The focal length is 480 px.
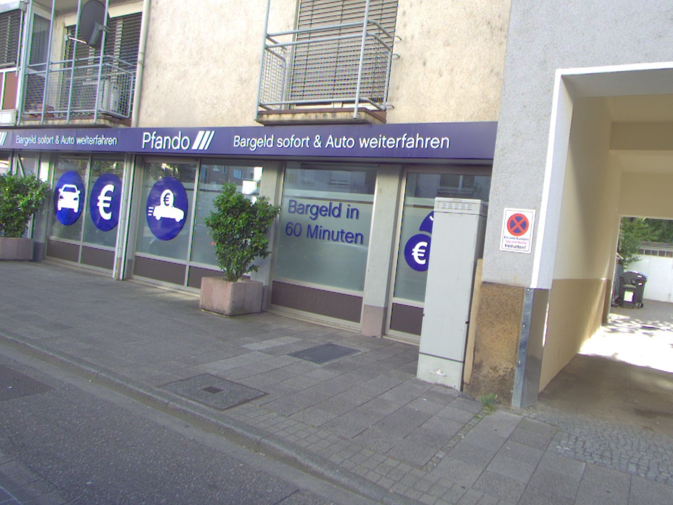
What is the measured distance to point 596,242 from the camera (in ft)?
27.6

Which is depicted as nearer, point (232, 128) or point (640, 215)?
point (232, 128)

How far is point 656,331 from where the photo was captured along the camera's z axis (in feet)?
40.1

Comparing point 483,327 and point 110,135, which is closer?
point 483,327

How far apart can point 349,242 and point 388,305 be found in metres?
1.12

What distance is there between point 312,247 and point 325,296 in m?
0.96

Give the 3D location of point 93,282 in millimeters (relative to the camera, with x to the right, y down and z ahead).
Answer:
(-4586, 557, 9733)

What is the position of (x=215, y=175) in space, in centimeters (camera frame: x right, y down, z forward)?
(-302, -185, 1256)

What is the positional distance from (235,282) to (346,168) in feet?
8.52

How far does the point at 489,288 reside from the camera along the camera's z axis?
4.55m

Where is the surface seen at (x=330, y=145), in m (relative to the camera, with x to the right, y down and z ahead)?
(-0.07, -1.45, 6.91)

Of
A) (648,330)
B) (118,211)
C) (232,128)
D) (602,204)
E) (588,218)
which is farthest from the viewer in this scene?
(648,330)

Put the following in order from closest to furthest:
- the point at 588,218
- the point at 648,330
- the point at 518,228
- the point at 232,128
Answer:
the point at 518,228
the point at 588,218
the point at 232,128
the point at 648,330

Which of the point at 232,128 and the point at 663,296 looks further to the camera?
the point at 663,296

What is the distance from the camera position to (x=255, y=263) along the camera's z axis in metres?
8.24

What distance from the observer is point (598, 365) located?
6799 millimetres

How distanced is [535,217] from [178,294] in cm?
686

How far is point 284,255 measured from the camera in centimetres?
831

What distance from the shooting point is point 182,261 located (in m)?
9.42

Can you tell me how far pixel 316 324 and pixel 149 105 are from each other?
5734 mm

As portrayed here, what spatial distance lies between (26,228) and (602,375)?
12108 mm

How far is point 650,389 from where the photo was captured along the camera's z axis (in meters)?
5.65

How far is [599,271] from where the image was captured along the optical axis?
30.9ft
